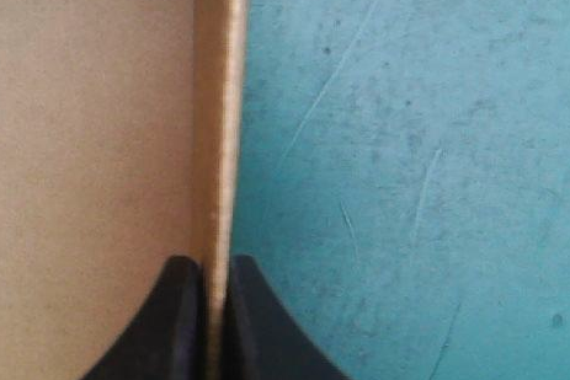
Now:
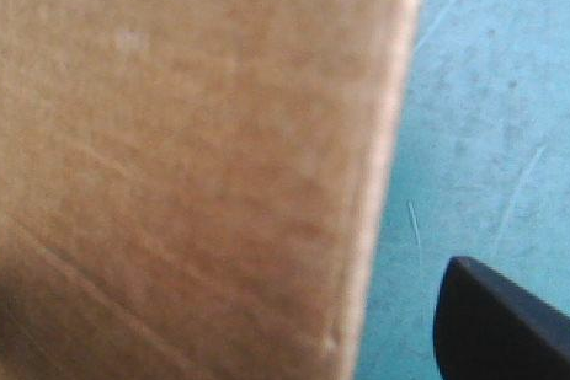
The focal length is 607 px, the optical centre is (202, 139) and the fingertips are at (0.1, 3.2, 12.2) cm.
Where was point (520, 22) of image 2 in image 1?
[407, 55]
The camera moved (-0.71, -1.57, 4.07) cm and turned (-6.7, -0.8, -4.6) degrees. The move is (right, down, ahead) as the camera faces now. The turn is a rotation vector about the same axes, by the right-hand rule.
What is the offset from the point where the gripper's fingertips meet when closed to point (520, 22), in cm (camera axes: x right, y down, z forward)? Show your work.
Match in image 1: (407, 55)
Lens distortion: small
With the camera's turn undone = (407, 55) rotated by (6.7, 0.8, 4.6) degrees = (430, -2)
Disparity in x = 430 - 520 = -90 px
Pixels from centre = 430 - 202 = 228 px
Depth = (focal length × move right - pixels from centre × move ahead) / disparity = (607 × (-0.71) - 228 × 4.07) / (-90) = (-430.97 - 927.96) / (-90) = -1358.93 / (-90) = 15.1 cm
Right of the camera = (x - centre x) × depth / focal length = (520 - 202) × 15.1 / 607 = 7.9 cm
Down from the camera = (y - centre y) × depth / focal length = (22 - 139) × 15.1 / 607 = -2.9 cm
Offset = (right, down, depth) - fingertips = (7.9, -2.9, 15.1) - (0.1, 3.2, 12.2) = (7.8, -6.1, 2.9) cm
If I closed now, would that point be between the fingertips? no
